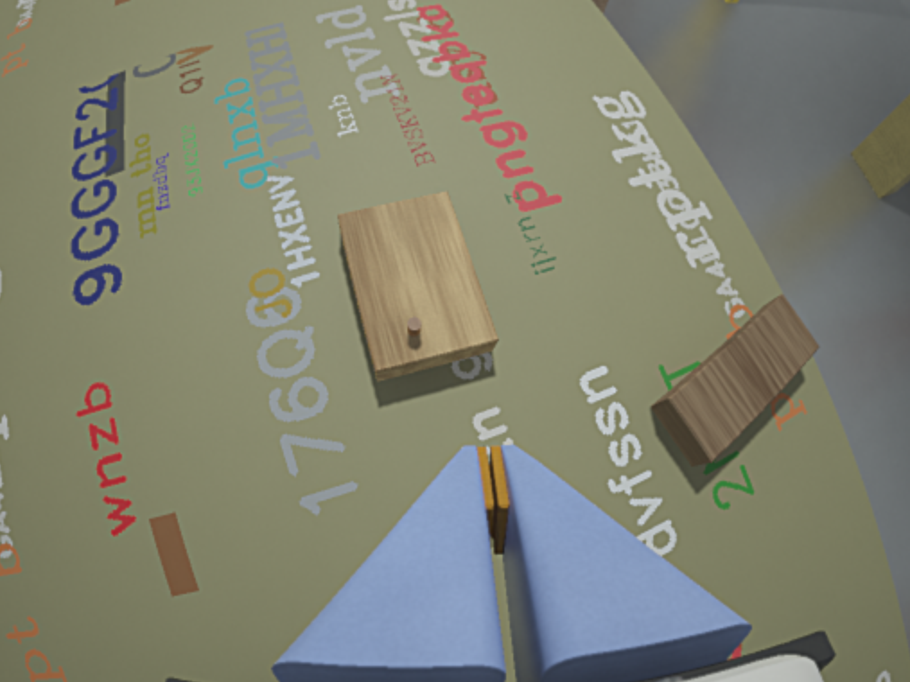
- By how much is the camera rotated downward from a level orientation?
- Around 72°
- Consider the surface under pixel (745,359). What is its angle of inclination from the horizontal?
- Around 0°
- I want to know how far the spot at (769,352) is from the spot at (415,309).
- Around 147 mm
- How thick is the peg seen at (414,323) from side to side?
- Around 5 mm
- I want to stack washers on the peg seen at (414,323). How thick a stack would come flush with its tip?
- Around 7 mm
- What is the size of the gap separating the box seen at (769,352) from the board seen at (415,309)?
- Around 67 mm
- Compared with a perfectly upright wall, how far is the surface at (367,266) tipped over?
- Around 90°
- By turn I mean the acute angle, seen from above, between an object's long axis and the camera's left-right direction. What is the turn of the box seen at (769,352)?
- Around 34°
